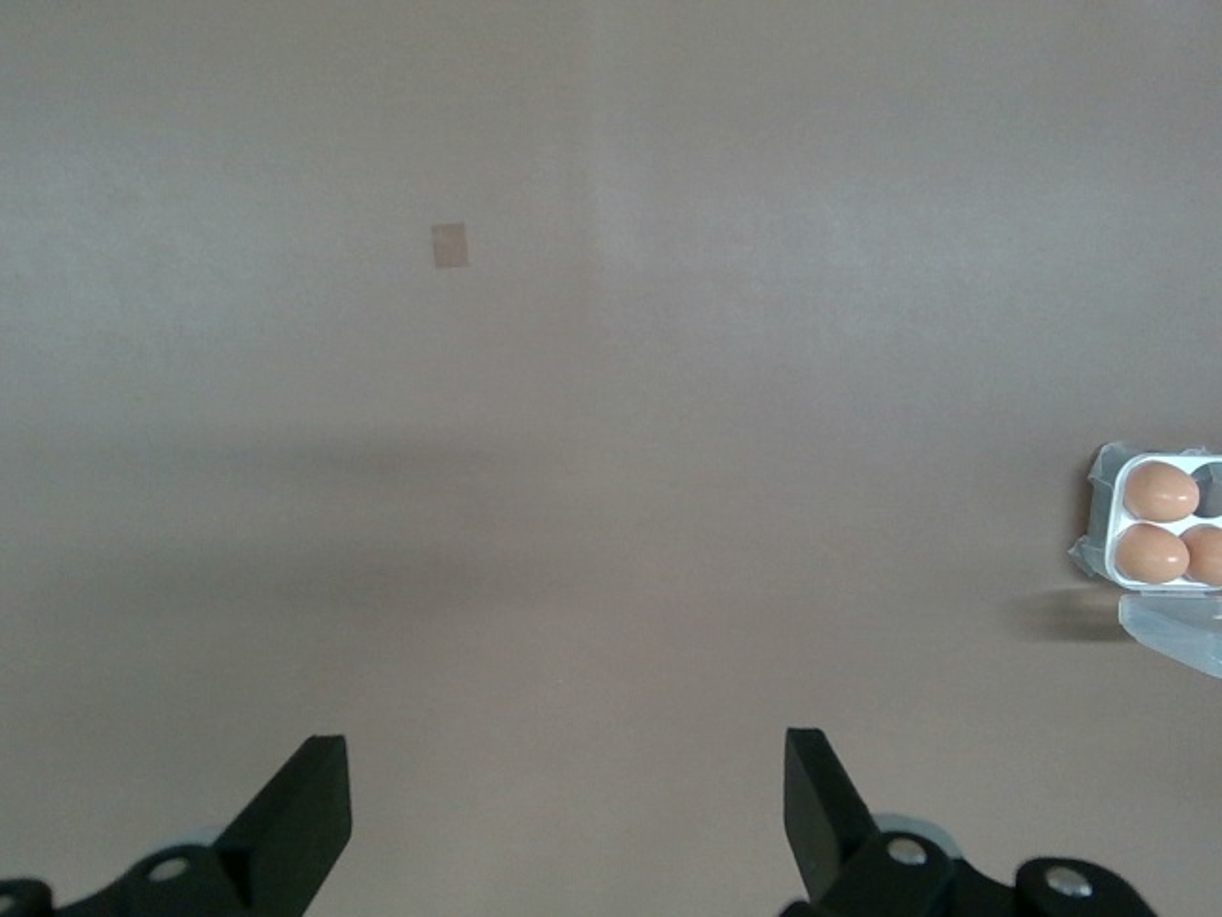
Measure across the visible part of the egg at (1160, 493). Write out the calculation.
Real size ≈ 4.0 cm
Opposite edges: (1160, 463), (1160, 520)
Size in the image = 520 - 463 = 57 px
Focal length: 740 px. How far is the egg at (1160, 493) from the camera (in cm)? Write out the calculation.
Distance = focal length · real size / size in the image = 740 · 4.0 / 57 = 51.9 cm
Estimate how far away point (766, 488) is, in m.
0.546
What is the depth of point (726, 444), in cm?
54.0
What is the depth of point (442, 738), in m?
0.576
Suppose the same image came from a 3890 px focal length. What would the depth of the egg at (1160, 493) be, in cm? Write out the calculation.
Distance = focal length · real size / size in the image = 3890 · 4.0 / 57 = 273.0 cm
